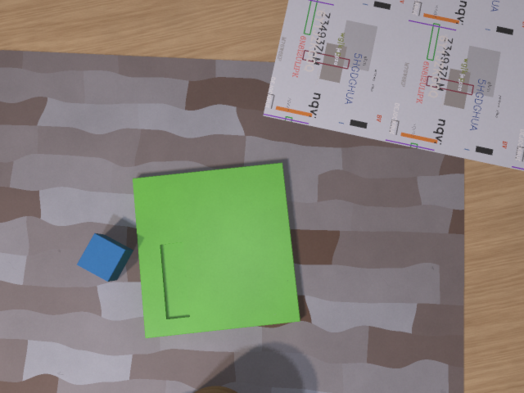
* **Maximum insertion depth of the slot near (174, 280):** 0.4 cm
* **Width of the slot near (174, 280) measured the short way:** 2.1 cm
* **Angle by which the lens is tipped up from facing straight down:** 7°
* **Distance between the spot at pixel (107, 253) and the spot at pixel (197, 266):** 7.8 cm
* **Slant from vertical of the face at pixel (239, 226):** 90°
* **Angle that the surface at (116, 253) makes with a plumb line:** 89°
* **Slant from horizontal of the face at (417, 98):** 0°
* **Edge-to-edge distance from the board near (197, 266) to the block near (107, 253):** 0.6 cm
